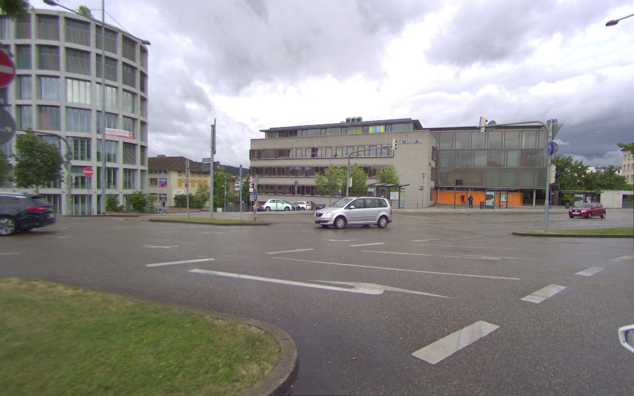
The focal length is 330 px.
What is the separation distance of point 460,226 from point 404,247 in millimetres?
9012

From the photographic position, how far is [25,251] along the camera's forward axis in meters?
7.87

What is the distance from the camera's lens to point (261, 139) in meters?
61.9

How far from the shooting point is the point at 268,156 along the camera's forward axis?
6126cm

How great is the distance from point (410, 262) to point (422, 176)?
4399 cm

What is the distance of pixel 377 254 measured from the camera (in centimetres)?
862

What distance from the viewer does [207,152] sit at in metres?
18.6

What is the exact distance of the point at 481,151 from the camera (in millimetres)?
59071

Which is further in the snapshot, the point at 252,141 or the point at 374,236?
the point at 252,141

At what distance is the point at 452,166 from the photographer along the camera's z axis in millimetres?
60669

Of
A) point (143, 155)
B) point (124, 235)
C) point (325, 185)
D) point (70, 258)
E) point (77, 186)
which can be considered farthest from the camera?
point (143, 155)

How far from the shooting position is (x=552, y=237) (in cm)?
1352

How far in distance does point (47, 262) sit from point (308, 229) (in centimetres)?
912

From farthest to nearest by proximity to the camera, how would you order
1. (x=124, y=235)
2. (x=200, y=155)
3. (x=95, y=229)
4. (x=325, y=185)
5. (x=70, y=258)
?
(x=325, y=185)
(x=200, y=155)
(x=95, y=229)
(x=124, y=235)
(x=70, y=258)

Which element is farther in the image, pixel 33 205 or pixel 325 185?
pixel 325 185

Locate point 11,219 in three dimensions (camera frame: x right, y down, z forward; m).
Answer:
(-10.49, 0.64, 11.07)

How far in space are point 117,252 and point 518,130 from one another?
65345mm

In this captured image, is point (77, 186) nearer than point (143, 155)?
Yes

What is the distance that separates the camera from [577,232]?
14.8 m

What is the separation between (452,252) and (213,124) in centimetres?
1383

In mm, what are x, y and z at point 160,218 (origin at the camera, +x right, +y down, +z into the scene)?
(-8911, 974, 18230)

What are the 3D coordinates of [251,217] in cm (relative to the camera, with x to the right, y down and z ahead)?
(-377, 91, 1812)

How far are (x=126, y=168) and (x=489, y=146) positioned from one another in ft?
197
